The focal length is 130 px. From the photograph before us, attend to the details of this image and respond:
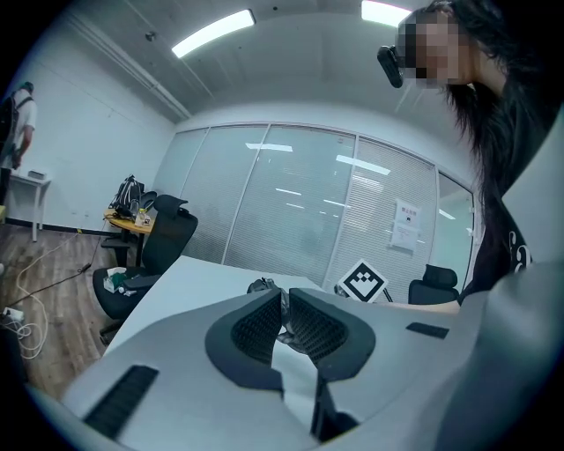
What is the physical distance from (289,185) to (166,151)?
103.97 inches

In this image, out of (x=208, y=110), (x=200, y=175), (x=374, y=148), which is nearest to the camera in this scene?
(x=374, y=148)

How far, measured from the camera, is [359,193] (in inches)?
47.21

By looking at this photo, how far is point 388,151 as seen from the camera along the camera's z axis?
1.174 metres

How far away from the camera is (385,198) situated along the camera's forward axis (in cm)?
113.8

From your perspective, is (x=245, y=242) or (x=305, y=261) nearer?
(x=305, y=261)

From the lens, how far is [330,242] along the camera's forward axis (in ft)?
3.950

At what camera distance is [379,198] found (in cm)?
115.2

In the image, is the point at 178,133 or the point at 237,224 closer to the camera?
the point at 237,224

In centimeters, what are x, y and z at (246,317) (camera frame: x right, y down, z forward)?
(-2.2, 5.6, 6.9)

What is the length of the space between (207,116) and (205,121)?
0.143 meters

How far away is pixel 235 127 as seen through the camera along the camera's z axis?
162.4 centimetres

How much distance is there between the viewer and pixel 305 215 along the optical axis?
4.201 feet

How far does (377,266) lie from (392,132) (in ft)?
5.327

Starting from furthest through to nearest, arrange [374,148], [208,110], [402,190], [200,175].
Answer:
[208,110] > [200,175] > [374,148] > [402,190]

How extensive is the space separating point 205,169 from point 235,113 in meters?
1.049

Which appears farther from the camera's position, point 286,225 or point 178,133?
point 178,133

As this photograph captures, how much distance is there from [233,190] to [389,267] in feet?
6.052

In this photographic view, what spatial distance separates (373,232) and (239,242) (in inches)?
53.41

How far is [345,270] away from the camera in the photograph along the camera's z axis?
1.141 m

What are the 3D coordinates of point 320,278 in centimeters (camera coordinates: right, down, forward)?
(35.2, 51.2, 117.9)

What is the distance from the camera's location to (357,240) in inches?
45.46

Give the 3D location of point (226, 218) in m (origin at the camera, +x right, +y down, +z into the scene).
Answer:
(-0.635, -0.075, 1.444)
